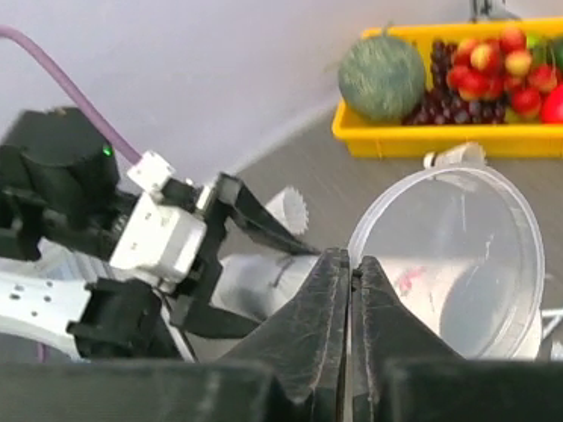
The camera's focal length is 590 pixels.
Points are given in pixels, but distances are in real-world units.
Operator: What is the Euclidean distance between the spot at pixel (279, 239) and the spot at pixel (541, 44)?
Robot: Approximately 54.3 centimeters
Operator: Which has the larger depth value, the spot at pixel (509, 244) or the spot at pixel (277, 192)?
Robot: The spot at pixel (277, 192)
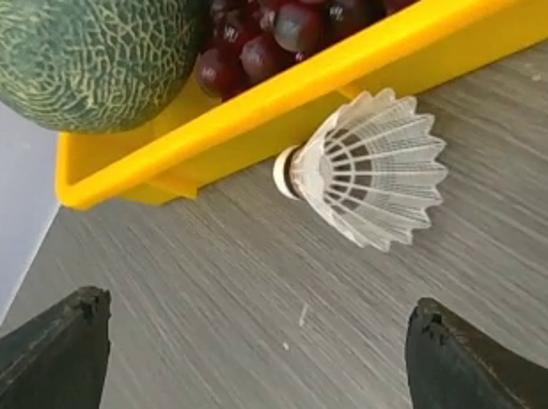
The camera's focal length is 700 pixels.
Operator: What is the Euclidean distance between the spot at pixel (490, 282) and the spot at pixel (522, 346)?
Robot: Approximately 2.7 centimeters
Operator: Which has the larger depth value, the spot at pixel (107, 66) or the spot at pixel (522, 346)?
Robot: The spot at pixel (107, 66)
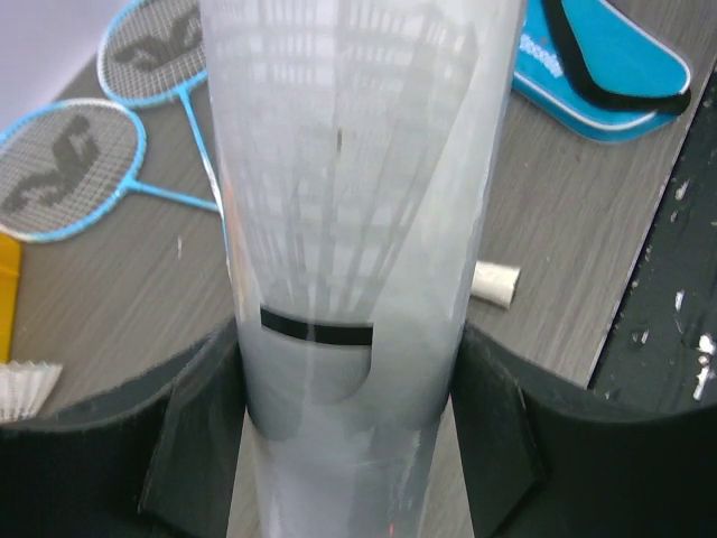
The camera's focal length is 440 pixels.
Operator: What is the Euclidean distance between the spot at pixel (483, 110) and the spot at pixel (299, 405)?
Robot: Approximately 8.0 centimeters
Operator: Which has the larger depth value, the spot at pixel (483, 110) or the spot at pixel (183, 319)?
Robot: The spot at pixel (183, 319)
